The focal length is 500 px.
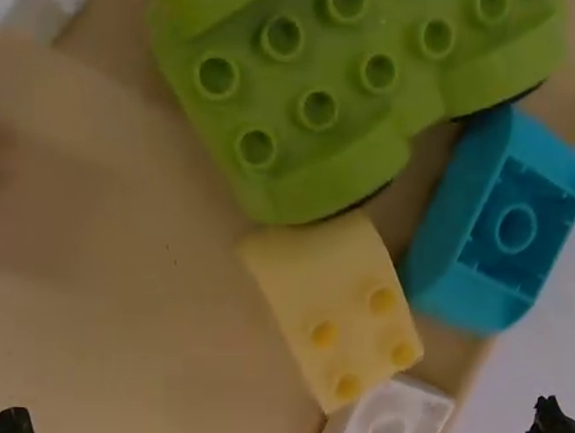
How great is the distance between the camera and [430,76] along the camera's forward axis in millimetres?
120

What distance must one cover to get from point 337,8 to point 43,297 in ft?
0.311

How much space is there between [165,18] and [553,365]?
0.172 metres

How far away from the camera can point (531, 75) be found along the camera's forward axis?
11.8 centimetres

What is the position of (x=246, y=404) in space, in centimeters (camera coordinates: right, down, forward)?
(-1.2, 5.4, 14.0)

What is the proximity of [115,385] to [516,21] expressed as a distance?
0.439 feet

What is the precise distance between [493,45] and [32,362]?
13.3 cm

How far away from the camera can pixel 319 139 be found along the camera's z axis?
0.112 metres

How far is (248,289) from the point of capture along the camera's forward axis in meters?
0.135

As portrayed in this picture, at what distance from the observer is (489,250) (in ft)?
0.439

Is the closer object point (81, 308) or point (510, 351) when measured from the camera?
point (81, 308)

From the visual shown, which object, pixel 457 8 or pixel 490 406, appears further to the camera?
pixel 490 406

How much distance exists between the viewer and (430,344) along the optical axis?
0.511 ft

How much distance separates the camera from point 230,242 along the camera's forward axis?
0.434ft

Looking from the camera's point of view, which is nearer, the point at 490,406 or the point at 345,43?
the point at 345,43

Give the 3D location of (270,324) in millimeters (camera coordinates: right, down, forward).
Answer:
(-5, 30, 139)

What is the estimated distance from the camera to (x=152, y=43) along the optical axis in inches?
4.03
